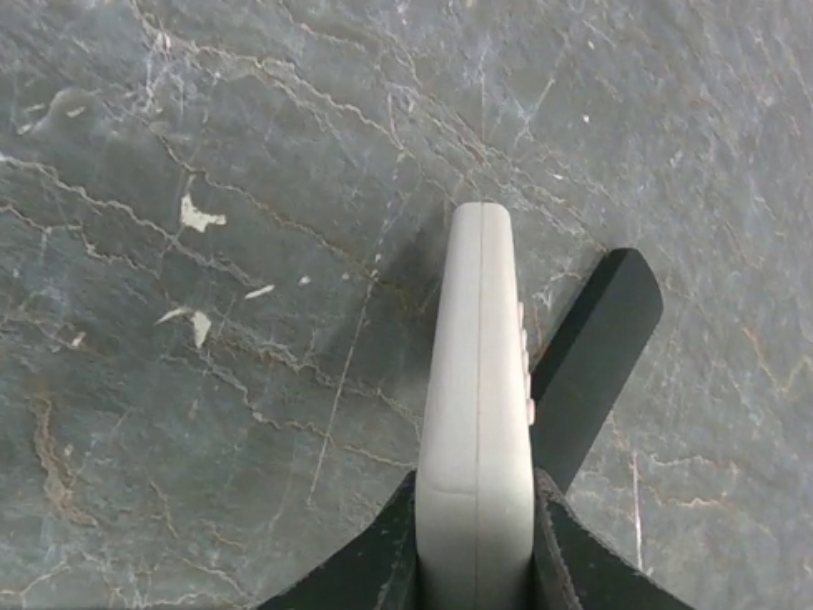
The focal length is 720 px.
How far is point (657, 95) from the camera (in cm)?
29.4
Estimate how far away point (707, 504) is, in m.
0.374
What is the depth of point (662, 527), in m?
0.341
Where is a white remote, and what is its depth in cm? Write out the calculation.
Pixel: (476, 452)
Edge pixels: (419, 461), (531, 461)
Size in pixels = 531 - 419 = 112 px
Actual size ≈ 1.6 cm
Distance = focal length * actual size / size in pixels = 720 * 1.6 / 112 = 10.3 cm
